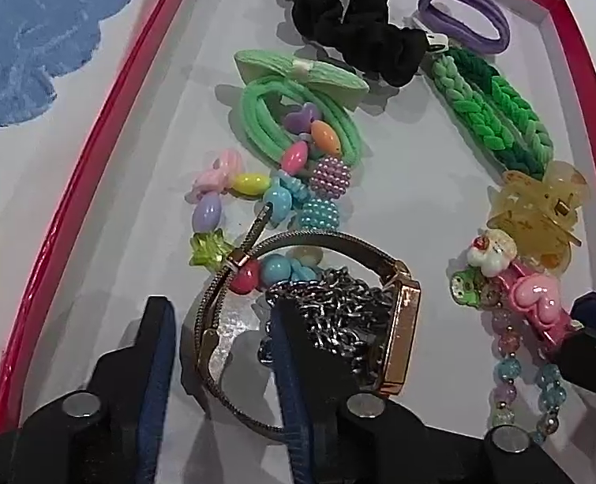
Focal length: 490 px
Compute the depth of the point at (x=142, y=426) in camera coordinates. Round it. 8 cm
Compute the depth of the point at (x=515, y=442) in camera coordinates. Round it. 7 cm
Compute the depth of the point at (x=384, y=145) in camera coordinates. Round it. 18 cm
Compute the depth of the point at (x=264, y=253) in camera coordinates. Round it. 14 cm
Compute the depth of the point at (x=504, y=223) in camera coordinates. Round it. 18 cm
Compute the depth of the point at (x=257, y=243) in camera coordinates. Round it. 15 cm
